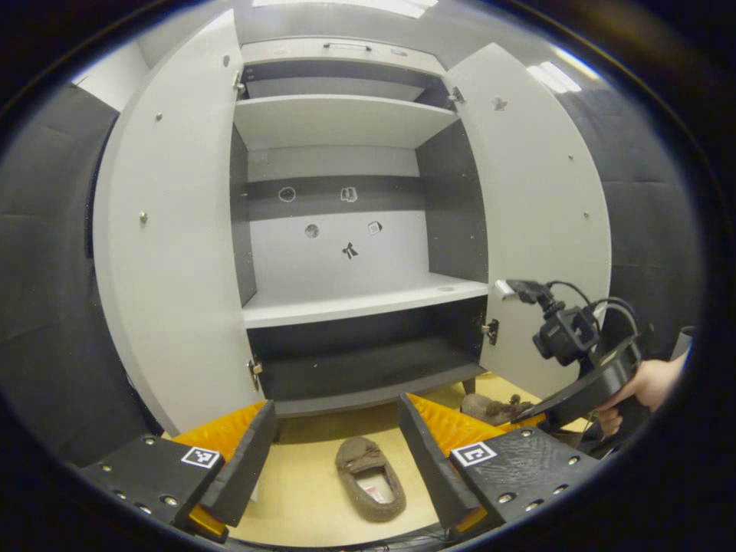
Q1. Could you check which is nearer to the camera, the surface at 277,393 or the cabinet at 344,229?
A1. surface at 277,393

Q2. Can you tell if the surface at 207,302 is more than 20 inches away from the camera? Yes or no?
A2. no

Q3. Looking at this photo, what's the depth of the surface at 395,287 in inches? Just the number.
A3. 20.7

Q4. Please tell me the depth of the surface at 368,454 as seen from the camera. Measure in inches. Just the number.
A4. 13.2

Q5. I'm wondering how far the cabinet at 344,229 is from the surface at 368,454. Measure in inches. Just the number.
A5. 23.1

